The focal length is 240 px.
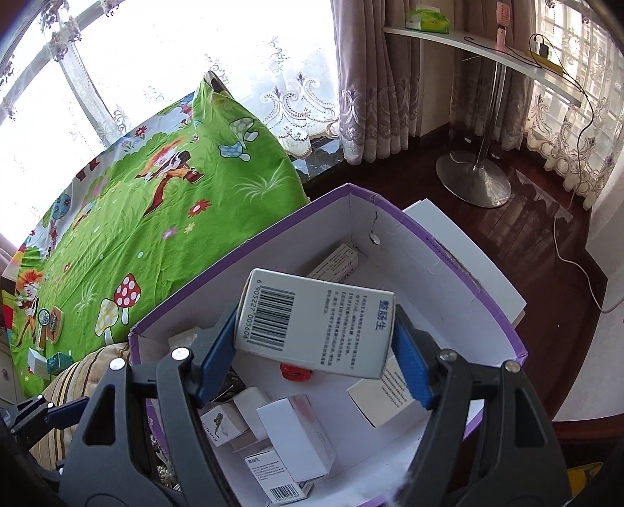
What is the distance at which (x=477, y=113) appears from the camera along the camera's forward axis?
100.4 cm

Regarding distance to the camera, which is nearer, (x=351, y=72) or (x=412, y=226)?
(x=412, y=226)

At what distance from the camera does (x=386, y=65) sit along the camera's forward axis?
67.4 centimetres

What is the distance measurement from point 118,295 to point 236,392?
0.199m

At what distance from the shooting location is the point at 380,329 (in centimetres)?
9.6

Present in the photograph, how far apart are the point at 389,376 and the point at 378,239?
0.154m

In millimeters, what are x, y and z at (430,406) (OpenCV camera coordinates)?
(38, 54, 58)

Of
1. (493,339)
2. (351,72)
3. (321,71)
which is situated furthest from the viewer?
(321,71)

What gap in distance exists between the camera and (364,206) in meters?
0.250

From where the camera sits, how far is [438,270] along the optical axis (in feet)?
0.649

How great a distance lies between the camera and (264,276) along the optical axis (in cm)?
10.6

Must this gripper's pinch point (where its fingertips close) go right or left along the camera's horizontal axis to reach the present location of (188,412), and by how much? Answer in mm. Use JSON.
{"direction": "left", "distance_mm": 36}

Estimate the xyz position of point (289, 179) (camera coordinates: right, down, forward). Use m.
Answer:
(-0.031, -0.074, 0.275)

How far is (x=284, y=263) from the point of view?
0.889 feet

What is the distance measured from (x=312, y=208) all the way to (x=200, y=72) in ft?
2.251

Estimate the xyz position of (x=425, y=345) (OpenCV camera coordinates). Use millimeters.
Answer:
(43, 40, 81)

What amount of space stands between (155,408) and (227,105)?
41.7 centimetres

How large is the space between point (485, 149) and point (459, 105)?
0.451 meters

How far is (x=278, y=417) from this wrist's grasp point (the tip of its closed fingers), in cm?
13.2

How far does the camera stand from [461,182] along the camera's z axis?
99.3 cm

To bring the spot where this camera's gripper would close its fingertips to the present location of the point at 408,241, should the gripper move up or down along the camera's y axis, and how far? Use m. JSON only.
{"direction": "up", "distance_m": 0.037}

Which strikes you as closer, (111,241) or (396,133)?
(111,241)

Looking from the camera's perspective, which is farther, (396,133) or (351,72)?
(396,133)

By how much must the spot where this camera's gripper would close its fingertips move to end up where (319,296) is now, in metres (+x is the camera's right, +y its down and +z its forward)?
(0.001, -0.013, -0.027)

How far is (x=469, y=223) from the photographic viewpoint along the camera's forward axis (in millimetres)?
897

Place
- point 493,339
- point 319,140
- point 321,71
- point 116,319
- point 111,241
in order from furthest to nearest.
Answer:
point 319,140 → point 321,71 → point 111,241 → point 116,319 → point 493,339

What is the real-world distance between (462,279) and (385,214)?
0.100 m
